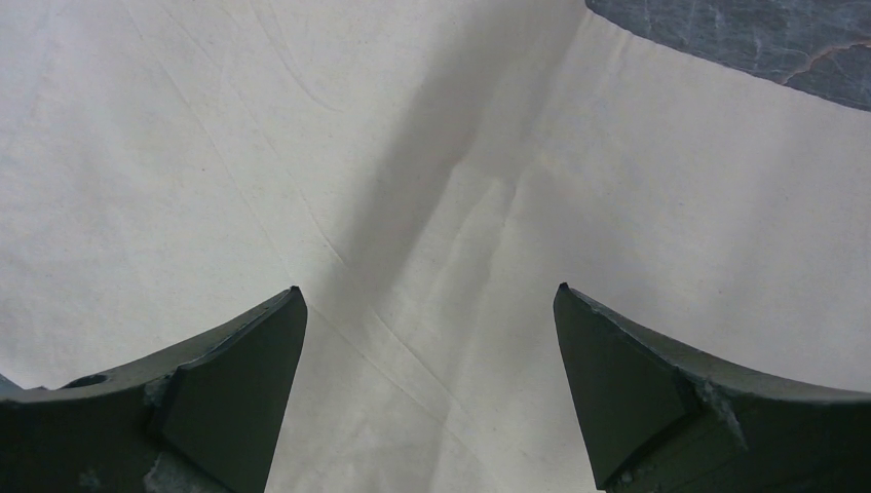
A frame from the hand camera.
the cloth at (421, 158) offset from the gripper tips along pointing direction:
12.7 cm
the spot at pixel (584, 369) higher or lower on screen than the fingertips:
lower
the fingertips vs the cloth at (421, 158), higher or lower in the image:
lower
